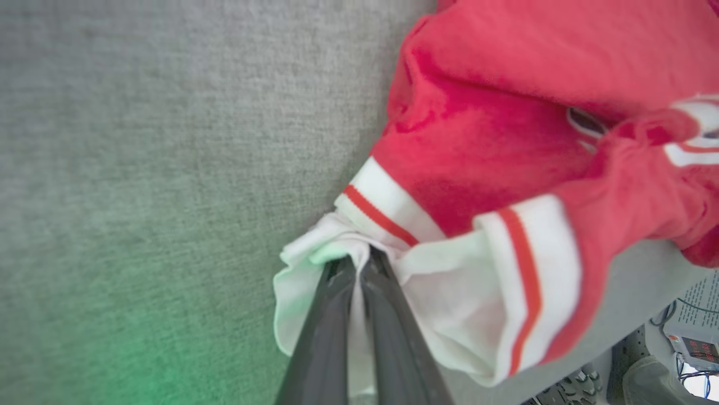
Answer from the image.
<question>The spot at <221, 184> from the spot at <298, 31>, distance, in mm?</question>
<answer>The distance is about 48 mm.</answer>
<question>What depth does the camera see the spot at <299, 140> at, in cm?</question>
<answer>Maybe 8.0 cm.</answer>
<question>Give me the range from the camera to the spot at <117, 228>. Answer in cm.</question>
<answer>That's 6.7 cm.</answer>
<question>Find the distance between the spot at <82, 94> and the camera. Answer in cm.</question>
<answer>Somewhere near 6.4 cm.</answer>
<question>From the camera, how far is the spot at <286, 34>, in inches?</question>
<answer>I'd say 3.1 in.</answer>
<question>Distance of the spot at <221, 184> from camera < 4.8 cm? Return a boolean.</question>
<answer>False</answer>
